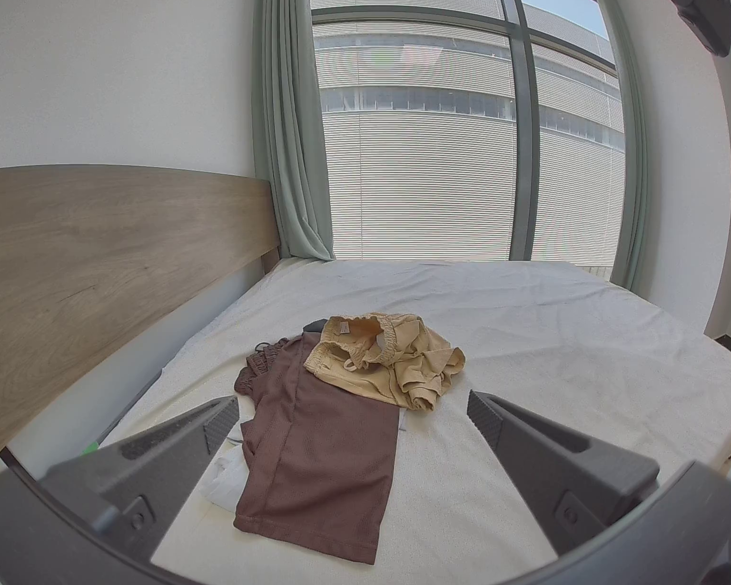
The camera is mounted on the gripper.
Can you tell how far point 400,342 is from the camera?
About 47.5 centimetres
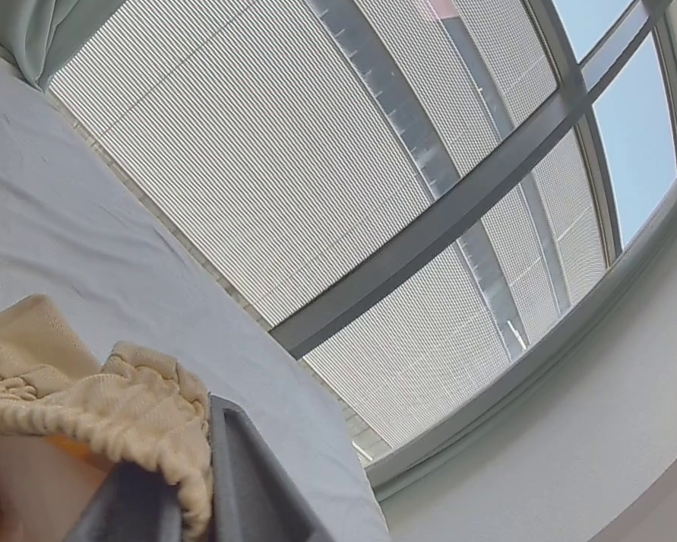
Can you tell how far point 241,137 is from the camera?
About 118.3 centimetres
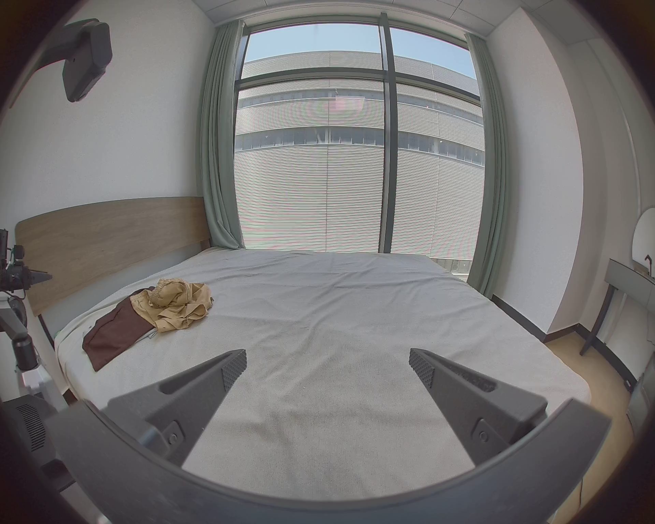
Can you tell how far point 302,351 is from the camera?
About 43.6 centimetres
